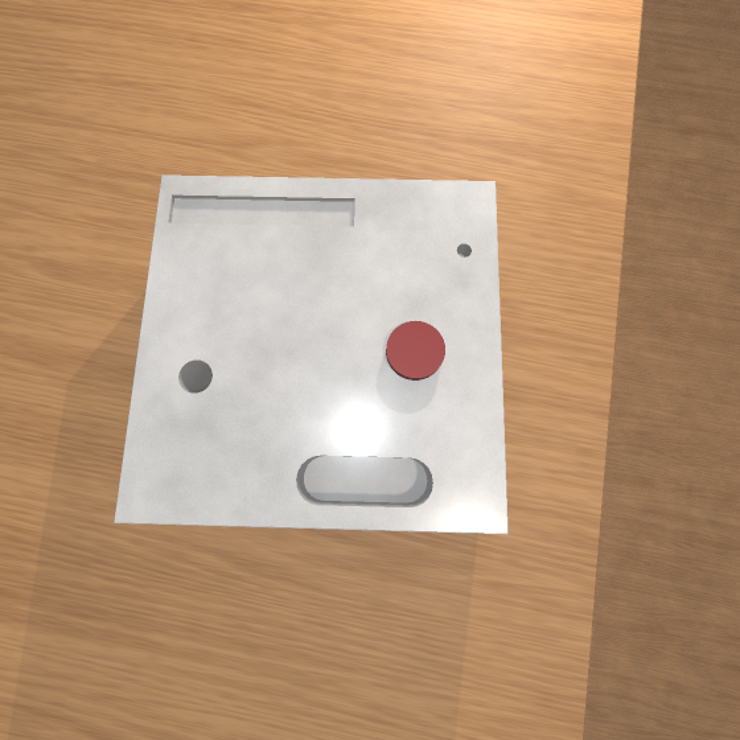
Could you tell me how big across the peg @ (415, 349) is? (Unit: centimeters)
3.4 centimetres
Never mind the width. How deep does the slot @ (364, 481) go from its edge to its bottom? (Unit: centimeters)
2.7 centimetres
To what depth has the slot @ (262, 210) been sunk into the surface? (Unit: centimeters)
0.4 centimetres
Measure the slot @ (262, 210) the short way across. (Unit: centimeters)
1.9 centimetres
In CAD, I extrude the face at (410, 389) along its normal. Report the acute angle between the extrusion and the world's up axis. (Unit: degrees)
0 degrees
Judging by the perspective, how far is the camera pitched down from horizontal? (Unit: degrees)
78 degrees
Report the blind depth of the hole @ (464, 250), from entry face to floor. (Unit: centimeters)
1.4 centimetres
